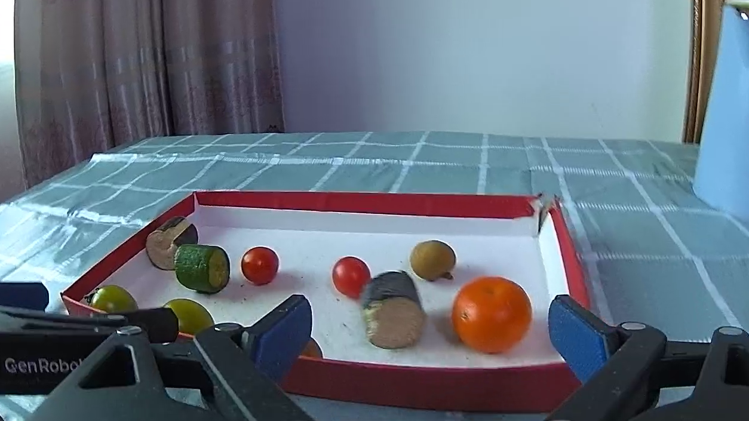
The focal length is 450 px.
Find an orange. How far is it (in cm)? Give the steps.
Position in the image: (491, 314)
Edge pixels: (451, 315), (532, 315)
Apparent span = 532 − 451 = 81 px
Physical span ≈ 4.5 cm
Distance = focal length × physical span ÷ apparent span = 450 × 4.5 ÷ 81 = 25.0 cm
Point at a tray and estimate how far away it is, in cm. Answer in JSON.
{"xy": [436, 386], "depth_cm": 18.5}
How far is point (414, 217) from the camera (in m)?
0.36
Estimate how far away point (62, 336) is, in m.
0.10
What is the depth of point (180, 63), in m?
1.01
